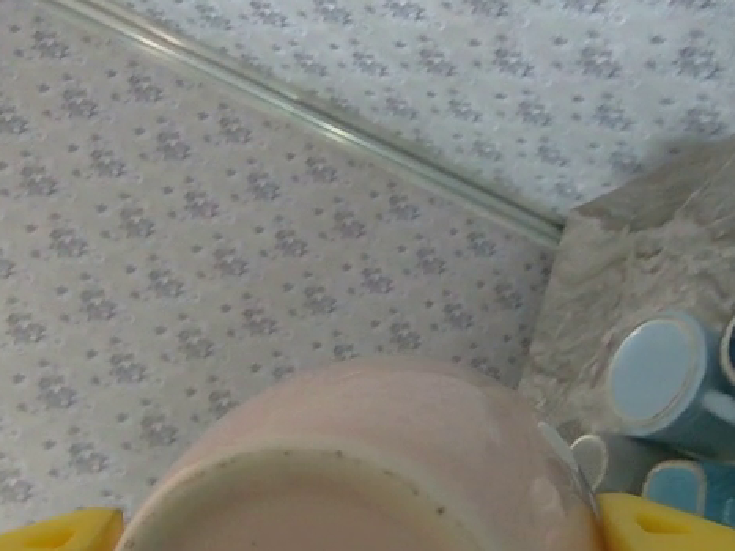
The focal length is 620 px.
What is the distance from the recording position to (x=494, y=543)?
0.064m

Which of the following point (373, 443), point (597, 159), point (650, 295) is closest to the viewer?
point (373, 443)

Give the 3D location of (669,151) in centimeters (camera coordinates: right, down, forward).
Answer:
(34.1, -13.9, 71.1)

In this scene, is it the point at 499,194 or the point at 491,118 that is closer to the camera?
the point at 491,118

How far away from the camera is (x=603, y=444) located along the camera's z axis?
0.471 m

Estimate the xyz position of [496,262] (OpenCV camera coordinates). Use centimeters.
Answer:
(19.0, -1.9, 92.2)

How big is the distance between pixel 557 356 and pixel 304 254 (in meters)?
0.356

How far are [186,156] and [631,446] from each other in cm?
63.4

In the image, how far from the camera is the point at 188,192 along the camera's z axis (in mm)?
810

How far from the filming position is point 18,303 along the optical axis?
2.379ft

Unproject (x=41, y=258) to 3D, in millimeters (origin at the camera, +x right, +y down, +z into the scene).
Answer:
(-404, -21, 742)

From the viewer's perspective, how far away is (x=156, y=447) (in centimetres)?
73.7

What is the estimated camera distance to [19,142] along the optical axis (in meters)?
0.761

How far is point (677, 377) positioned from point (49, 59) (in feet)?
2.650

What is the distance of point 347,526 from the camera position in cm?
6.7

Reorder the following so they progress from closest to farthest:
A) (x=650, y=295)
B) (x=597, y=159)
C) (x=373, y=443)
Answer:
(x=373, y=443) → (x=650, y=295) → (x=597, y=159)

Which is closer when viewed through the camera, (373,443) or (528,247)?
(373,443)

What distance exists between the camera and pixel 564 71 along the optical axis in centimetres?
65.0

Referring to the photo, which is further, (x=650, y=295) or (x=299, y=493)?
(x=650, y=295)

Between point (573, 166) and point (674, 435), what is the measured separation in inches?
17.07

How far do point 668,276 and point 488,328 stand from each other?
11.55 inches

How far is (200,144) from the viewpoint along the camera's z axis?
828 mm

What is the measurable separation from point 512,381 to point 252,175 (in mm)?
470
